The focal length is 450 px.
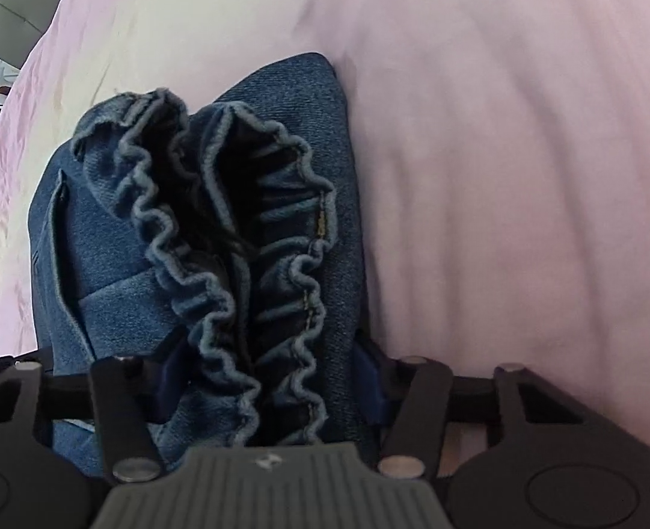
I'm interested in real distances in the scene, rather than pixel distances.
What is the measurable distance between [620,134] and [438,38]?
79 millimetres

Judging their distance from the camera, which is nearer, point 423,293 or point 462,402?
point 462,402

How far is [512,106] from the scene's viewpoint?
5.08 inches

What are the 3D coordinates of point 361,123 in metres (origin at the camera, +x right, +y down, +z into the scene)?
(0.014, -0.053, 0.166)

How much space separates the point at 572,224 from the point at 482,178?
0.109ft

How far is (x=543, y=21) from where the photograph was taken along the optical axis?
0.398 feet

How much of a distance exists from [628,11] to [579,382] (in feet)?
0.361

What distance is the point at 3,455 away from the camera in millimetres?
51

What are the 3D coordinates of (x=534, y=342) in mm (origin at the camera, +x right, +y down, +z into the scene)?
(60, 23, 118)

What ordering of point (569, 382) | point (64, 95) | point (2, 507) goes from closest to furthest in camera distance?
point (2, 507)
point (569, 382)
point (64, 95)

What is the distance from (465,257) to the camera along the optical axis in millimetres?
136

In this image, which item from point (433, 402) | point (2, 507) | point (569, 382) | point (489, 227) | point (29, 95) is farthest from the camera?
point (29, 95)

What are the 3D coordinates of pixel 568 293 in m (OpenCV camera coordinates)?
(0.068, 0.009, 0.112)

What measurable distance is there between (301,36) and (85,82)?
424mm

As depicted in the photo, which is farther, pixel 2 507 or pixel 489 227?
pixel 489 227

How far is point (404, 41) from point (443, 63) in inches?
0.88

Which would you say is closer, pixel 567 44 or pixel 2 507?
pixel 2 507

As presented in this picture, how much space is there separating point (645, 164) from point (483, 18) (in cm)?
7.9

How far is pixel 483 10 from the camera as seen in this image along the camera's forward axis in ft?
0.453

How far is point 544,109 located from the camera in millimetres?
121

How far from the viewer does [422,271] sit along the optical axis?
0.145 m

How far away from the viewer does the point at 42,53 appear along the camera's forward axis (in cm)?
70.7

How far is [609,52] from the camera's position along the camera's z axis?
105mm
